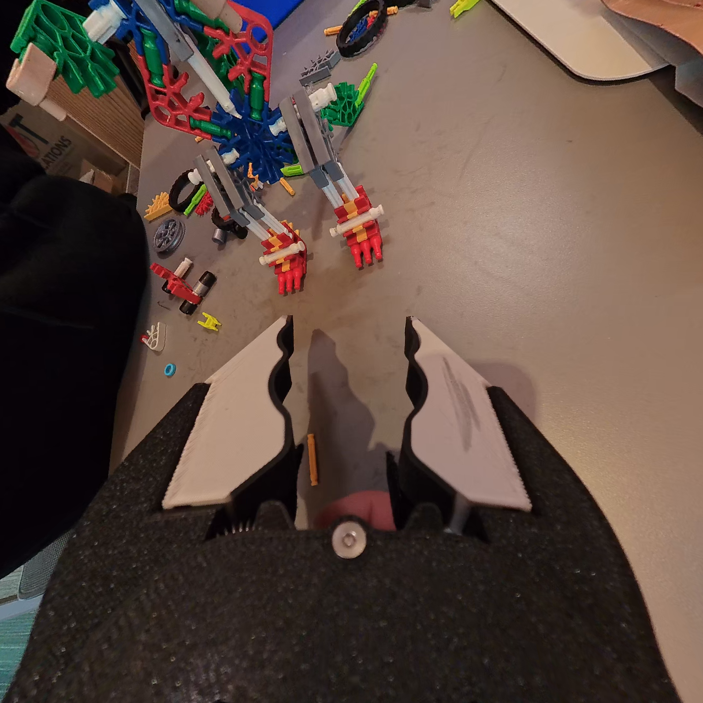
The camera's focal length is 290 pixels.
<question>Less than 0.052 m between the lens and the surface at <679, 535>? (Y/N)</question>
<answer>N.</answer>
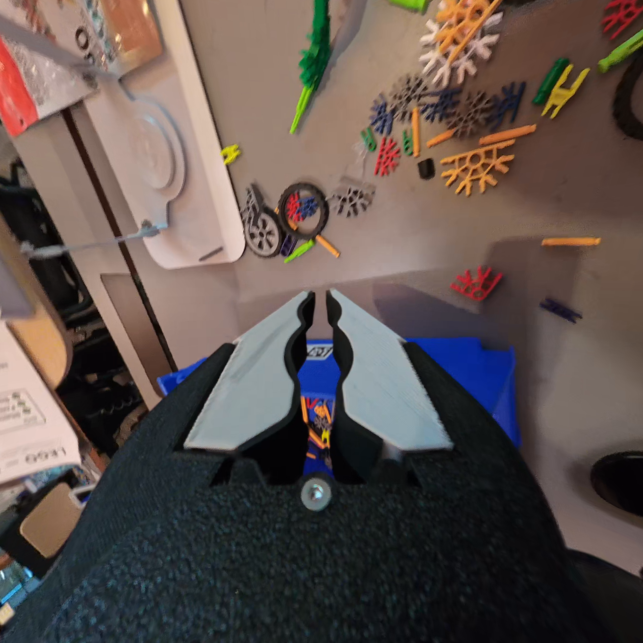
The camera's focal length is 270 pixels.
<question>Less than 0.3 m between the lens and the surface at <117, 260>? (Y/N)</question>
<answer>N.</answer>
